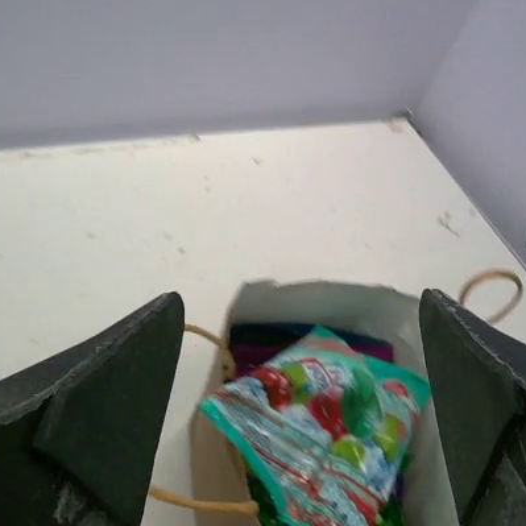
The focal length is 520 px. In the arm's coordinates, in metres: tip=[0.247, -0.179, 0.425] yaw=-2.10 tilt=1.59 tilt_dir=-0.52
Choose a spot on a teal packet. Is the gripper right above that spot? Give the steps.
Teal packet: pixel (327, 417)
Spot straight below the gripper: below the image
Gap right in the image: about 0.068 m
Gap up in the image: about 0.039 m
Image right, in the arm's axes = (cos(yaw), sin(yaw)) = (cos(-2.10), sin(-2.10)) = (-0.505, -0.863)
Image up, in the arm's axes = (-sin(yaw), cos(yaw)) = (0.863, -0.505)
Move = gap right * image right + gap up * image up = 0.068 * (-0.505, -0.863) + 0.039 * (0.863, -0.505) = (-0.001, -0.078) m
Target = tip + move = (0.247, -0.179) + (-0.001, -0.078) = (0.246, -0.257) m
Length of the move = sqrt((-0.001)^2 + (-0.078)^2) = 0.078 m
Lined up (within 0.02 m)? 0.078 >= 0.02, so no
